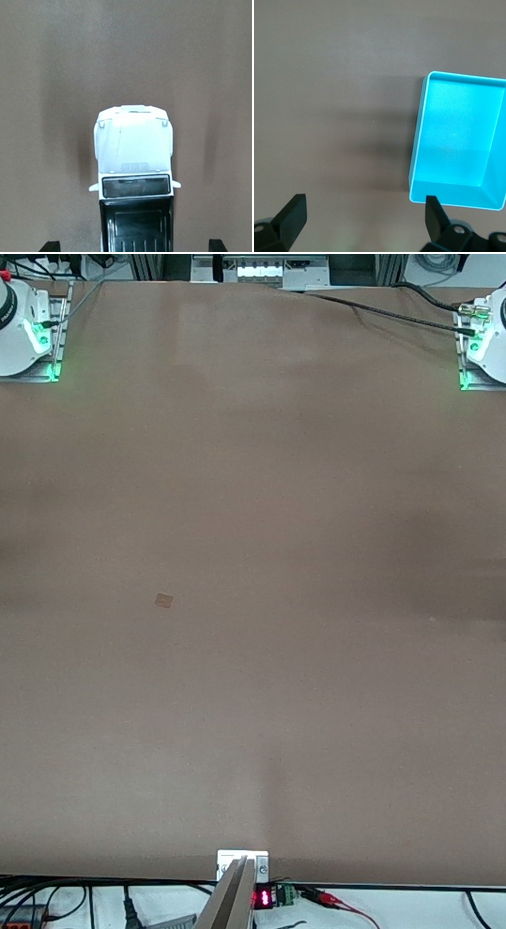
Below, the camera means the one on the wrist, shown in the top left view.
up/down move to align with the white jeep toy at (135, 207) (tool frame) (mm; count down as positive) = -31
